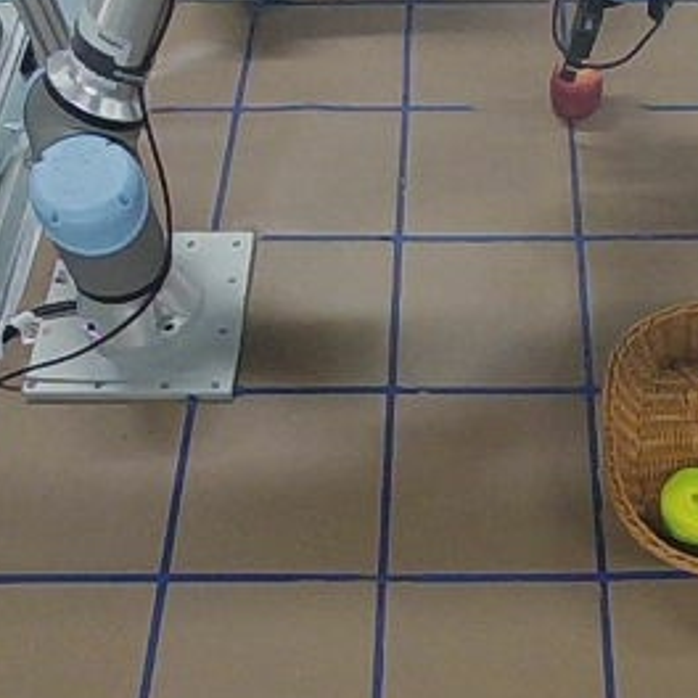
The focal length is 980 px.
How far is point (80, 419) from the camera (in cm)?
115.9
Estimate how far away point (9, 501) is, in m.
1.111
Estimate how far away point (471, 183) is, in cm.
134.5
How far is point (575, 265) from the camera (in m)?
1.276
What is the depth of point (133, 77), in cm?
106.9
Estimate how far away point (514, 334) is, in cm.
122.1
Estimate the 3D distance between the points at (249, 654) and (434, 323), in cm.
46.3
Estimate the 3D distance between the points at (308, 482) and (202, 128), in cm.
60.3
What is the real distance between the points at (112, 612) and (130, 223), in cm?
41.6
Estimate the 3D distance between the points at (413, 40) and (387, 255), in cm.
42.4
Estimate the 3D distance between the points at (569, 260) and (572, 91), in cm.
27.0
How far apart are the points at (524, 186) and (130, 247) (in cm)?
54.2
